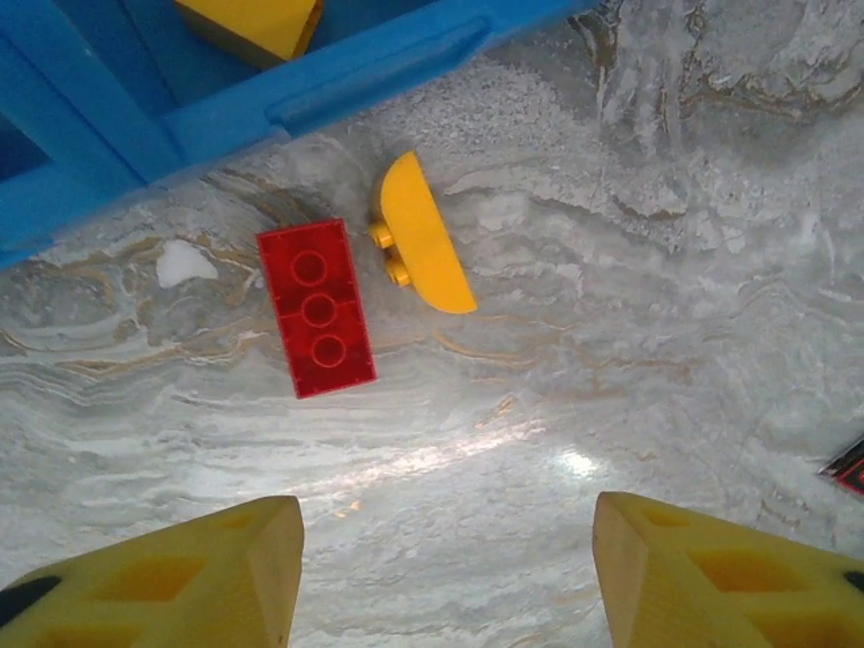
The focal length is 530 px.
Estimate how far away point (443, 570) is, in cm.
25.9
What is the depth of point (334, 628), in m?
0.25
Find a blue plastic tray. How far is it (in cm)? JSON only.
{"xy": [118, 101], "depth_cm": 12.3}
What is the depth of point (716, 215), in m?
0.26
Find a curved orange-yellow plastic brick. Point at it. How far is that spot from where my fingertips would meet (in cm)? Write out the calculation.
Where the fingertips would meet: at (446, 524), depth ≈ 9.3 cm
Curved orange-yellow plastic brick: at (409, 230), depth ≈ 19.3 cm
Forward = object depth - fingertip depth = 19.3 - 9.3 = 10.0 cm
Right of the fingertips ≈ -1.2 cm
Down from the fingertips ≈ -6.9 cm
Total distance = √(forward² + right² + down²) = √(10.0² + (-1.2)² + (-6.9)²) = 12.2 cm
